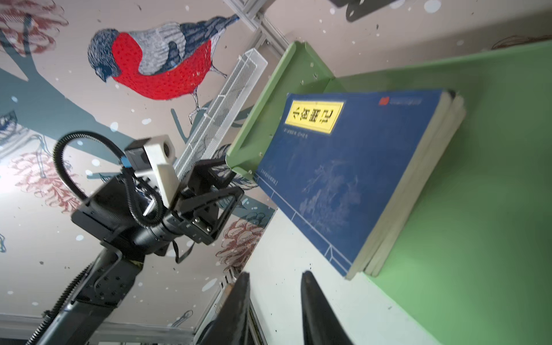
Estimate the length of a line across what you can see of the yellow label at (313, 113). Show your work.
True size ~ 3.2 cm
Edges: (310, 129), (317, 101)
Size in the image = sqrt((317 - 310)**2 + (129 - 101)**2) = 29 px
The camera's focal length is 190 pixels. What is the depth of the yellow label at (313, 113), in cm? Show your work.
Depth = focal length * true size / size in the image = 190 * 3.2 / 29 = 21.0 cm
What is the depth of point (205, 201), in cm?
25.0
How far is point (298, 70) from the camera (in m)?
0.28
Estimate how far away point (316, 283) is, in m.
0.08
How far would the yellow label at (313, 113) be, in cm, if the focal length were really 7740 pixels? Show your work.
Depth = focal length * true size / size in the image = 7740 * 3.2 / 29 = 854.1 cm
